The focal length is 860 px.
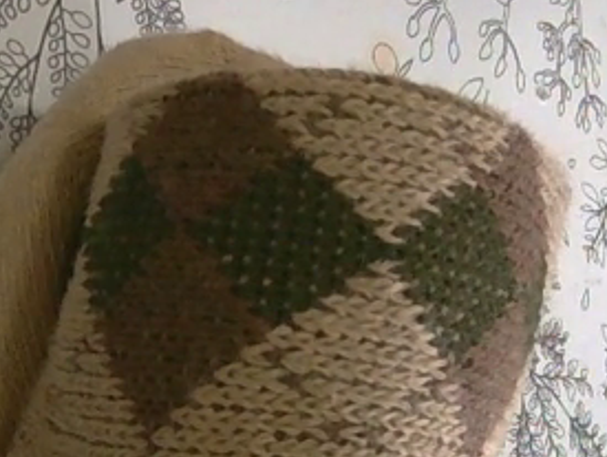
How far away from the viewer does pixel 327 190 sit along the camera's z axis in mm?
75

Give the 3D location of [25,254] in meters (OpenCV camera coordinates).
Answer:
(-0.031, 0.003, 0.093)

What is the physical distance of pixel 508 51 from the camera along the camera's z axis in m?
0.201

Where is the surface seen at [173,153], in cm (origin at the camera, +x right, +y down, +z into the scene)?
(-1.2, -0.7, 7.7)

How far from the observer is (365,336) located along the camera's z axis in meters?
0.072

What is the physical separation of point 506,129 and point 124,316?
39 mm

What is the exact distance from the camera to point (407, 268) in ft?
0.243

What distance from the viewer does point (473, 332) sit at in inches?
3.06

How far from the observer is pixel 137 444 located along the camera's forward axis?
0.072m

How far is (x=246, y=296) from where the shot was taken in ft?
0.236

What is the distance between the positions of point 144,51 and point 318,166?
0.054 m

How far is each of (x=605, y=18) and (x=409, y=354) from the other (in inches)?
7.32

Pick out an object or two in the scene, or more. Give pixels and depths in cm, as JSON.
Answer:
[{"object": "checked sock", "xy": [294, 338], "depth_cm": 7.1}]

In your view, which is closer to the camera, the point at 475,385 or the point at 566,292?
the point at 475,385

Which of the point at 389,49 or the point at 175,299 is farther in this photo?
the point at 389,49

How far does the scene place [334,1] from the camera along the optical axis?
0.543ft

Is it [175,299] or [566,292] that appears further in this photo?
[566,292]

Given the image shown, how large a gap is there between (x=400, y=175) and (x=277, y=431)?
2.4 cm
